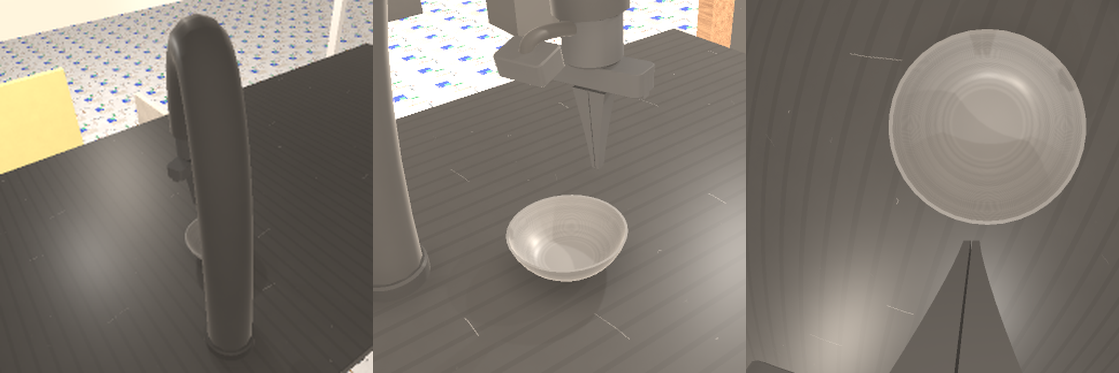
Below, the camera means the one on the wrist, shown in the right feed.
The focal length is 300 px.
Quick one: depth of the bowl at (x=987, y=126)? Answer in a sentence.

From the viewpoint of this photo, the bowl at (x=987, y=126) is 0.237 meters away.

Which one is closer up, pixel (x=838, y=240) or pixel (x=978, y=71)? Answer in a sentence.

For pixel (x=838, y=240) versus pixel (x=978, y=71), closer to the camera is pixel (x=978, y=71).

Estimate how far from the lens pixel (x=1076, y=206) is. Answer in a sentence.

The camera is separated from pixel (x=1076, y=206) by 0.248 meters.

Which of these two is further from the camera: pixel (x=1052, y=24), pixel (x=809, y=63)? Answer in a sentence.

Of the pair pixel (x=1052, y=24) and pixel (x=809, y=63), the one farther out is pixel (x=809, y=63).

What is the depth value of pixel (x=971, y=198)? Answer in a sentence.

Pixel (x=971, y=198) lies at roughly 0.237 meters from the camera.

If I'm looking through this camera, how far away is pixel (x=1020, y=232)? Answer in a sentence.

From the viewpoint of this photo, pixel (x=1020, y=232) is 0.266 meters away.

